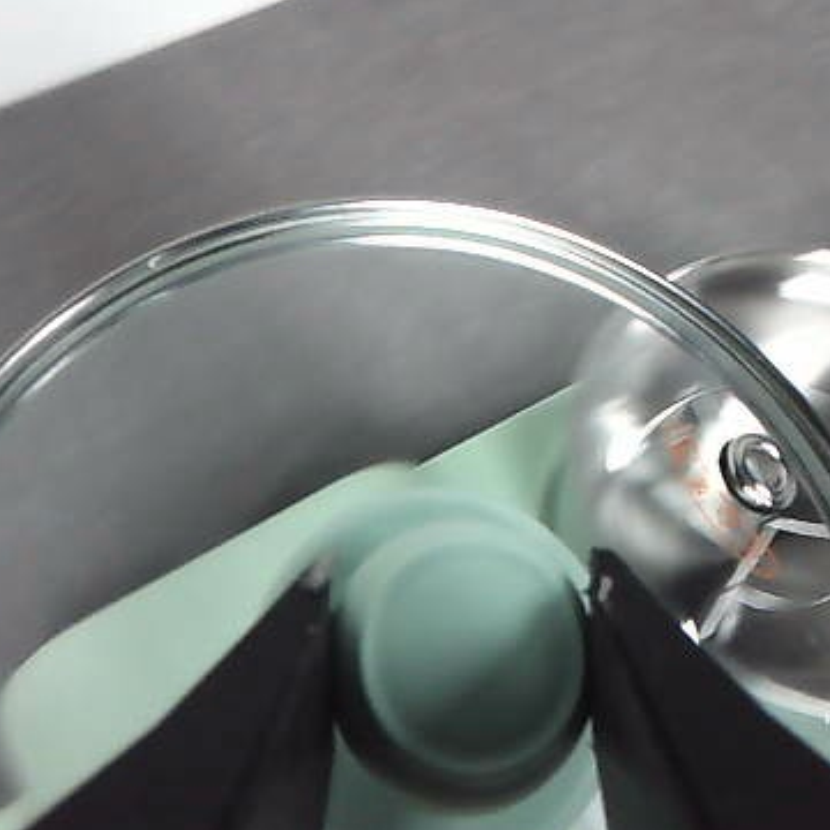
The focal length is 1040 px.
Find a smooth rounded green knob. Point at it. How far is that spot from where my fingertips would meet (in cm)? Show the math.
Where the fingertips would meet: at (468, 596), depth ≈ 12.3 cm
Smooth rounded green knob: at (459, 619), depth ≈ 10.7 cm
Forward = object depth − fingertip depth = 10.7 − 12.3 = -1.6 cm
Right of the fingertips ≈ -0.1 cm
Down from the fingertips ≈ -0.2 cm
Distance = √(forward² + right² + down²) = √((-1.6)² + (-0.1)² + (-0.2)²) = 1.6 cm
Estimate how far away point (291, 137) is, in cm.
55.3
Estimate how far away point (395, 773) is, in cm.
10.3
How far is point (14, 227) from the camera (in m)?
0.521
